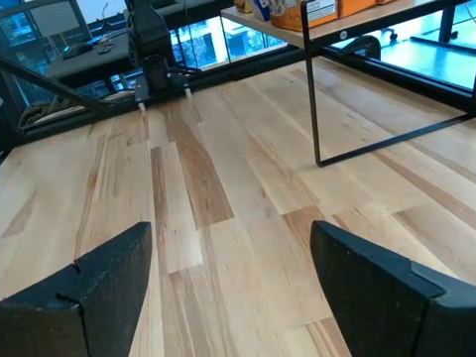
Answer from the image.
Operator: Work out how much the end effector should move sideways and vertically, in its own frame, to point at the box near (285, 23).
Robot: 7.9 cm to the right, 9.3 cm up
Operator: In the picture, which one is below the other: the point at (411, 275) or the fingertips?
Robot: the point at (411, 275)
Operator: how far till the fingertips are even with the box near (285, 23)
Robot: 30.1 cm
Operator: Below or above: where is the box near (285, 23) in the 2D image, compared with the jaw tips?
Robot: above
